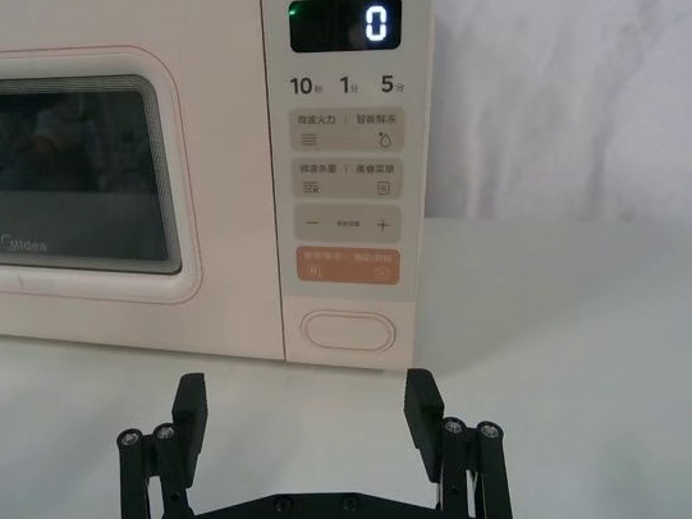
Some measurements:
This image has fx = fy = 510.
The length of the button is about 5.7 centimetres.
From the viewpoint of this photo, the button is 30.7 centimetres away.
